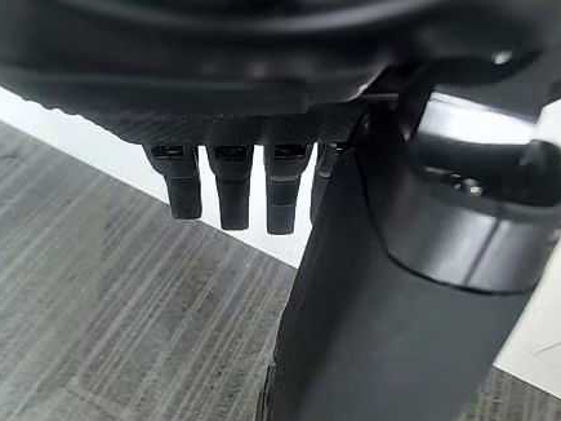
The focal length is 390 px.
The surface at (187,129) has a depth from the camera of 93 millimetres.
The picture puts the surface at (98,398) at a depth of 583 millimetres.
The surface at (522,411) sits 668 millimetres from the camera.
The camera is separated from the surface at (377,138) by 65 millimetres.
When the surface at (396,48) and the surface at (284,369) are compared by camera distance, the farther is the surface at (284,369).
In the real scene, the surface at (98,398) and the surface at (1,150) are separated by 536 millimetres, point to point.
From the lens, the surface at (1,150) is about 772 millimetres away.
